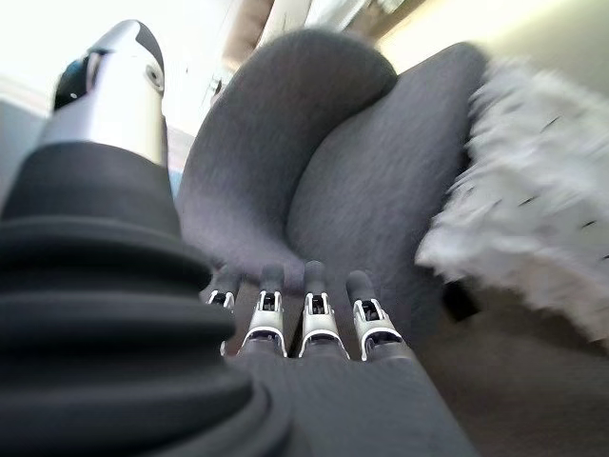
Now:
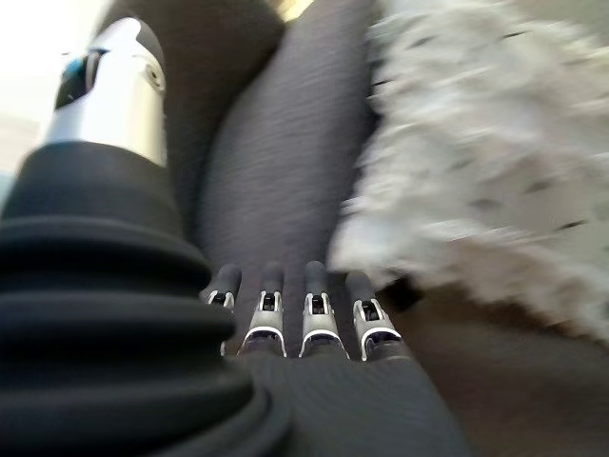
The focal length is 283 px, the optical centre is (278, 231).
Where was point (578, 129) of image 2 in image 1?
out of view
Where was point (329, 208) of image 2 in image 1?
[420, 219]
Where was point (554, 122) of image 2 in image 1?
[606, 179]
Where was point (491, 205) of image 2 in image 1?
[550, 231]
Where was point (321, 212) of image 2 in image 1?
[413, 221]
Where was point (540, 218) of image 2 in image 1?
[587, 247]
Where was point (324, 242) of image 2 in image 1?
[412, 243]
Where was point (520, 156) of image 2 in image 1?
[576, 200]
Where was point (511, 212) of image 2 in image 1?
[565, 239]
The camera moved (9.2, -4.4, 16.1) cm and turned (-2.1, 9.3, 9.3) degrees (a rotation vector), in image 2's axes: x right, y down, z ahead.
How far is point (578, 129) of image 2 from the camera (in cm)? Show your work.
In image 1: out of view, so can't triangulate
Estimated depth ~ 27.5 cm
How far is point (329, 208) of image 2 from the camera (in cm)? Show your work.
In image 1: (420, 219)
Lens distortion: small
Corrected for the turn = (420, 219) rotated by (2.1, -9.3, -9.3) degrees = (363, 192)
Parallax in x = 363 - 329 = 34 px
Pixels from centre = 363 - 278 = 85 px
Depth = (focal length * move right - pixels from centre * move ahead) / parallax = (283 * 9.2 - 85 * 16.1) / 34 = (2603.6 - 1368.5) / 34 = 1235.1 / 34 = 36.3 cm
